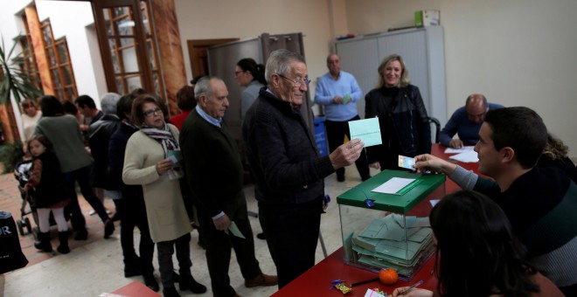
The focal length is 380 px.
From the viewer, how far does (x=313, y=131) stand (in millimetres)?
5188

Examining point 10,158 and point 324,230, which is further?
point 10,158

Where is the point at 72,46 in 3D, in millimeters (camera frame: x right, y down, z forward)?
(-3882, -1827, 6793)

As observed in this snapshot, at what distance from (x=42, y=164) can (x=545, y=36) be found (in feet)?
19.3

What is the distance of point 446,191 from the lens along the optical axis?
2.07 meters

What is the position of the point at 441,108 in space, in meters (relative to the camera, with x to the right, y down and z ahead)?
(2.39, -0.62, 5.90)

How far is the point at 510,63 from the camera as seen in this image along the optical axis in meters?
5.19

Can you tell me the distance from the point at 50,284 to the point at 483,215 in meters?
3.42

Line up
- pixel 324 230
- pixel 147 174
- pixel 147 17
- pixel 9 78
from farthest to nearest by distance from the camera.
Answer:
pixel 9 78, pixel 147 17, pixel 324 230, pixel 147 174

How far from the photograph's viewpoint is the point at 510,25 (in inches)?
200

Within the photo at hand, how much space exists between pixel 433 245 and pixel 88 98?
11.6 ft

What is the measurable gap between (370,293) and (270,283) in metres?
1.57

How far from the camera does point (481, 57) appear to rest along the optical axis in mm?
5445

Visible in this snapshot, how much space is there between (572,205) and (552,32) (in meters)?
4.67

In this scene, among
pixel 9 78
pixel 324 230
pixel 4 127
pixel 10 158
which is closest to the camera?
pixel 324 230

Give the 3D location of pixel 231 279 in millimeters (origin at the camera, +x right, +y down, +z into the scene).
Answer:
(-431, 989, 2848)

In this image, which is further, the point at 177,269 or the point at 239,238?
the point at 177,269

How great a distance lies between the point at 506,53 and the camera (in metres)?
5.20

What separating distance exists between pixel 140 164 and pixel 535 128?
2048 millimetres

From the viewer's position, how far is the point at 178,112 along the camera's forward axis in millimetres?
4914

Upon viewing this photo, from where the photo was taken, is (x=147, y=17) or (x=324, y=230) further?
(x=147, y=17)

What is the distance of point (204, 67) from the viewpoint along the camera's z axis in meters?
5.10

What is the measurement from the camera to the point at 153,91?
472 cm
